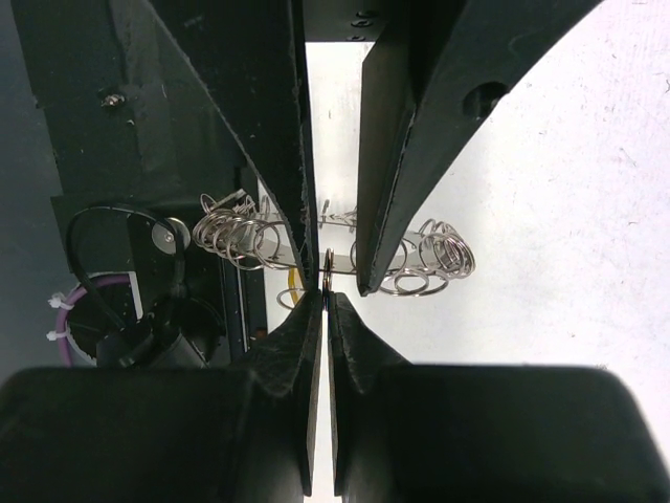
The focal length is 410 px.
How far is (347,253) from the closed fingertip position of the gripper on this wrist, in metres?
0.195

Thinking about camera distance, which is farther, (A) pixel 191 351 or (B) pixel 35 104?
(B) pixel 35 104

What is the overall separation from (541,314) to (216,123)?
322 mm

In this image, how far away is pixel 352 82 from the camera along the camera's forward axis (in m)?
0.300

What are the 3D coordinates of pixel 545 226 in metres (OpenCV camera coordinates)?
(0.178, -0.019, 0.343)

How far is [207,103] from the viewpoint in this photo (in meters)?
0.301

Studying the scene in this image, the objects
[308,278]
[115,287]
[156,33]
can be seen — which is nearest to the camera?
[308,278]

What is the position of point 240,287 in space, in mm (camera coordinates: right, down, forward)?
(-80, 32, 356)

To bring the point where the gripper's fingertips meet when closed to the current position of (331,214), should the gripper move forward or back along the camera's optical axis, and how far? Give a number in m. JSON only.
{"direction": "forward", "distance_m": 0.183}

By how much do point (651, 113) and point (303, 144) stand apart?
354 mm

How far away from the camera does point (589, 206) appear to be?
0.339m

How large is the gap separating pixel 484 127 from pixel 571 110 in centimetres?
6.8

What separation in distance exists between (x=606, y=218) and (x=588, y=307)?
0.273 ft

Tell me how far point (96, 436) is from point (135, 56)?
322 mm

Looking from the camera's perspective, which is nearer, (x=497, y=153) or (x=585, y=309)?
(x=497, y=153)

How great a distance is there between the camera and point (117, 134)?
0.304 m

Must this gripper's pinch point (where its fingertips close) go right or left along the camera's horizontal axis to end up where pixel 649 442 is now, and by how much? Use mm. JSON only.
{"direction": "right", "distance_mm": 27}

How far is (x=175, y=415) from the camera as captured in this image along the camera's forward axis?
1.23 inches

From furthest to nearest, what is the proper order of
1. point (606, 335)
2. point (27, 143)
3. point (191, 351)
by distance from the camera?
point (606, 335) > point (27, 143) > point (191, 351)

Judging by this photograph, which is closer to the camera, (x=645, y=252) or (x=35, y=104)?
(x=35, y=104)

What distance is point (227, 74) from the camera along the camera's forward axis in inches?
2.58

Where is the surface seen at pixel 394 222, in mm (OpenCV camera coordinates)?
(16, -7, 107)

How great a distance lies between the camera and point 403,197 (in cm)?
9.9

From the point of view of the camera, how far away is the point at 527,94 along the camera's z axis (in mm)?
308

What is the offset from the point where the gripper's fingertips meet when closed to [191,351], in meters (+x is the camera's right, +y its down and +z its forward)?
(-0.085, 0.044, 0.106)

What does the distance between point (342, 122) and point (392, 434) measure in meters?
0.296

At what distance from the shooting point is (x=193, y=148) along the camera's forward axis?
31.1cm
